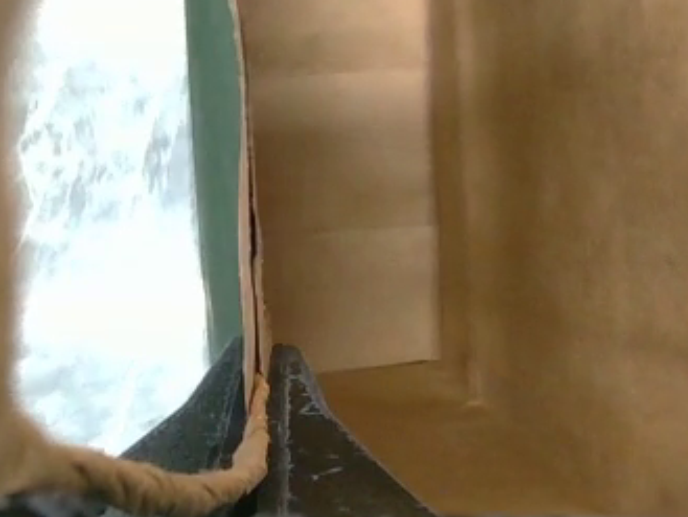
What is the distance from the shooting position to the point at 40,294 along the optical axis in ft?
1.238

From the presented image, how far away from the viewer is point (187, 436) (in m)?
0.097

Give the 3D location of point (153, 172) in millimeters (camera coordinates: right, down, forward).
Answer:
(-87, -39, 371)

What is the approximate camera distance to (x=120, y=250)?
37.7 centimetres

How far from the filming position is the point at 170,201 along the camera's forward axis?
37.5 centimetres

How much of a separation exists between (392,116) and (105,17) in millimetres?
135

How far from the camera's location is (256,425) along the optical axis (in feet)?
0.334

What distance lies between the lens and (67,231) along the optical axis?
37.3 cm

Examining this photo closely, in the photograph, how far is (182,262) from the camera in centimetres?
38.2

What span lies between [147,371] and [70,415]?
44mm

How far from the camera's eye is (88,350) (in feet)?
1.267

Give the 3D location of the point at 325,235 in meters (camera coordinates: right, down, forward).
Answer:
(-0.008, -0.009, 0.335)

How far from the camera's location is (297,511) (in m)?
0.076

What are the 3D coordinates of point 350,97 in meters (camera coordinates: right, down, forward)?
(0.002, -0.065, 0.331)
